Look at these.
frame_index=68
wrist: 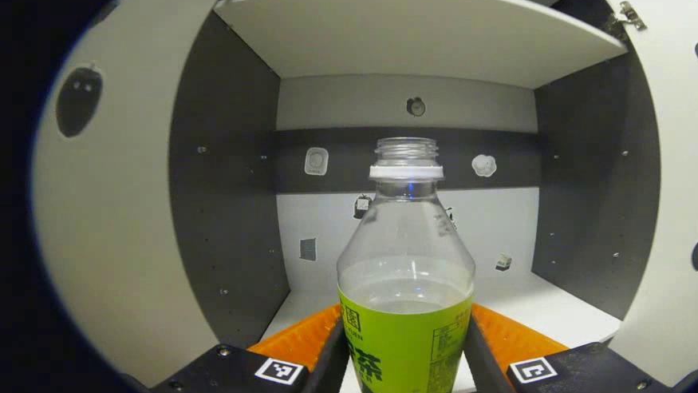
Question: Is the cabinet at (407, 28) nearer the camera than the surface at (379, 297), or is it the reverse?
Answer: The surface at (379, 297)

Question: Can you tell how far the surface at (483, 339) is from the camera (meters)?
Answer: 0.08 m

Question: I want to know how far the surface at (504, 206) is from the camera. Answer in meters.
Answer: 0.39 m

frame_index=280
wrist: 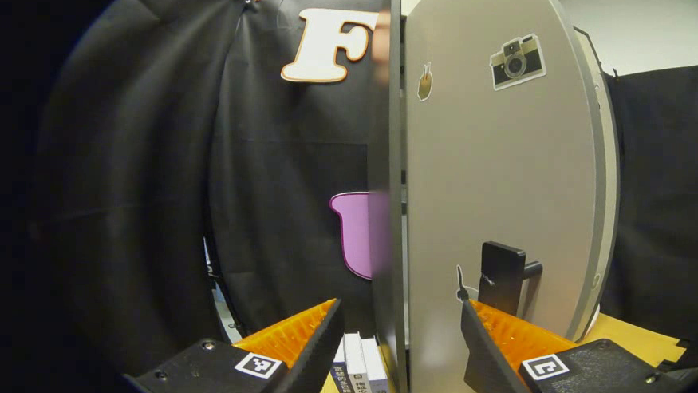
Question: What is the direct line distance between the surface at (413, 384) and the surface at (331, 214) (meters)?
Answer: 0.48 m

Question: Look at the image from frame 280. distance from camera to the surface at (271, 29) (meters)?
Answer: 0.56 m

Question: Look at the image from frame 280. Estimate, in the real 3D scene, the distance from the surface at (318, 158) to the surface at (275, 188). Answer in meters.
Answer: 0.14 m

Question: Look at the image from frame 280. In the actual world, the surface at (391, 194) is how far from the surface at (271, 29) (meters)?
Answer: 0.65 m

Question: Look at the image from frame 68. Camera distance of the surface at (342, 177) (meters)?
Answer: 0.39 m

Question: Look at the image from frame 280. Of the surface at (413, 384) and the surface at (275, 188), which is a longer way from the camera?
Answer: The surface at (275, 188)

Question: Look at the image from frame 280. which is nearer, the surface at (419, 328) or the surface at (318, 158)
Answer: The surface at (419, 328)

